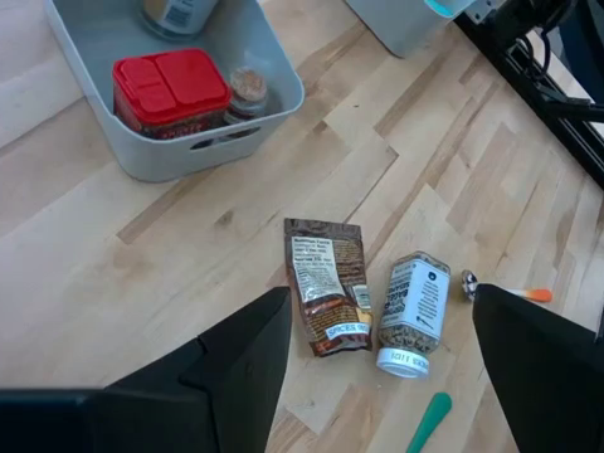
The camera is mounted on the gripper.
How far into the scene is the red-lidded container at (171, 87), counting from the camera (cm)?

It's about 26.1cm away.

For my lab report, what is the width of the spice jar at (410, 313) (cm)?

The spice jar at (410, 313): about 5.5cm.

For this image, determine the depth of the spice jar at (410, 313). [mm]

I'd estimate 351mm.

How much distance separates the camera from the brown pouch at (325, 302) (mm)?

Around 338mm.

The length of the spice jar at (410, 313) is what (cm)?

My estimate is 11.2cm.

